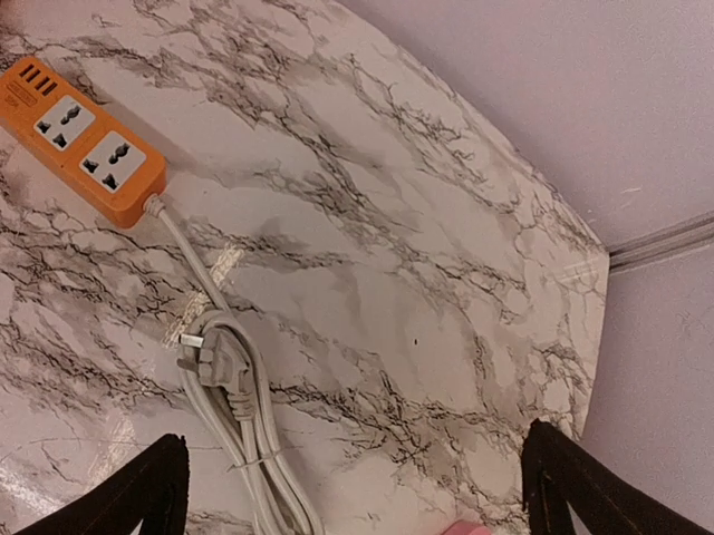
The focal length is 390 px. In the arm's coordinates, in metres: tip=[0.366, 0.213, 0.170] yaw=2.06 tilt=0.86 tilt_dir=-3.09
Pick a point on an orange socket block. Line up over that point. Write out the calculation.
Orange socket block: pixel (103, 161)
Going straight down, the gripper lands at: (249, 416)
Gap right in the picture ≈ -0.106 m
Gap up in the picture ≈ 0.146 m
Picture right, in the arm's axes = (cos(yaw), sin(yaw)) = (cos(2.06), sin(2.06)) = (-0.470, 0.883)
Picture up, in the arm's axes = (-sin(yaw), cos(yaw)) = (-0.883, -0.470)
Move = gap right · picture right + gap up · picture up = -0.106 · (-0.470, 0.883) + 0.146 · (-0.883, -0.470) = (-0.079, -0.162) m
Target = tip + move = (0.366, 0.213) + (-0.079, -0.162) = (0.287, 0.051) m
Distance to move = √((-0.079)² + (-0.162)²) = 0.180 m
Already lined up (within 0.02 m)? 0.180 ≥ 0.02, so no
